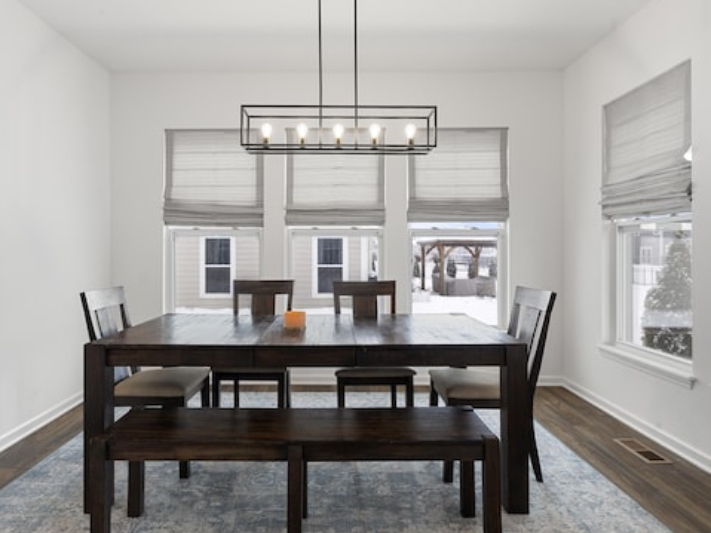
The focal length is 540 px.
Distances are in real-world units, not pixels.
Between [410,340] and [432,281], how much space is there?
100 inches

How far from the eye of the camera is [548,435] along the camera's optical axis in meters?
3.56

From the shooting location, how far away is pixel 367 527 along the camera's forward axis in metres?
2.36

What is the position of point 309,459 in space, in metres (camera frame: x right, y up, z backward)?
(-0.18, -0.74, -2.09)

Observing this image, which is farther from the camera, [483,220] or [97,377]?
[483,220]

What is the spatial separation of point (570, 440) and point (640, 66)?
2.50 m

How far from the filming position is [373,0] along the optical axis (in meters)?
3.46

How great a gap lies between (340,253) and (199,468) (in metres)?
2.49

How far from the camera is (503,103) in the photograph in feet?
16.0

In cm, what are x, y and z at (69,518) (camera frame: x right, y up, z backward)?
(-127, -111, -238)

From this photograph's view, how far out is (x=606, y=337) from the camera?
4281 mm

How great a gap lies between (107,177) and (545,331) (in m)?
3.85

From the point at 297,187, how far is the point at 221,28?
150cm

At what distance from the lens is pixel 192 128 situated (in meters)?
4.79

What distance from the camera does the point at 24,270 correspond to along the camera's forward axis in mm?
3454

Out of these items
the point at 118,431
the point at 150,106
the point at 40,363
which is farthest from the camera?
the point at 150,106

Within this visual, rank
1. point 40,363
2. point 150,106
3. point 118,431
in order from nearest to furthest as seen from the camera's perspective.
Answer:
point 118,431 < point 40,363 < point 150,106

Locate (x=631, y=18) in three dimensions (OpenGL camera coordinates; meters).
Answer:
(1.88, 1.70, -3.76)

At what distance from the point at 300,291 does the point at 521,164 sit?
2.30 m

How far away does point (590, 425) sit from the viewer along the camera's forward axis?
3799 millimetres

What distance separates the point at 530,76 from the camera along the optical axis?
16.0ft

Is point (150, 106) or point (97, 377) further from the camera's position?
point (150, 106)

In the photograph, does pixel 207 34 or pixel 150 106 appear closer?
pixel 207 34
